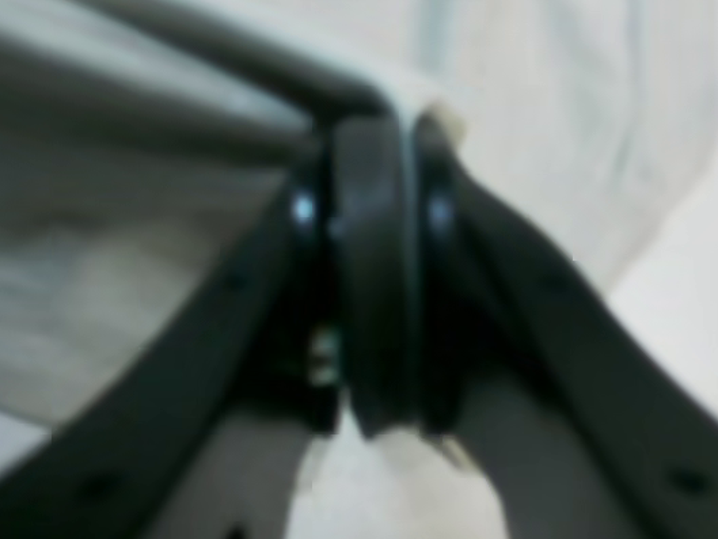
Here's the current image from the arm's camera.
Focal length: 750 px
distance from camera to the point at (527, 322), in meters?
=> 0.078 meters, roughly.
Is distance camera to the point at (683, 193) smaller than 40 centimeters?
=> Yep.
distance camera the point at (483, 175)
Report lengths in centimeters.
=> The point at (483, 175) sits about 18.3 centimeters away.
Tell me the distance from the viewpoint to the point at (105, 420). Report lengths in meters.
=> The point at (105, 420) sits about 0.067 meters away.
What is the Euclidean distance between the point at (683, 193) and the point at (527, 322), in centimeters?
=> I'd say 14.1 centimeters.
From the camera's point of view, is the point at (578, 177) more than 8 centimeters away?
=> Yep.
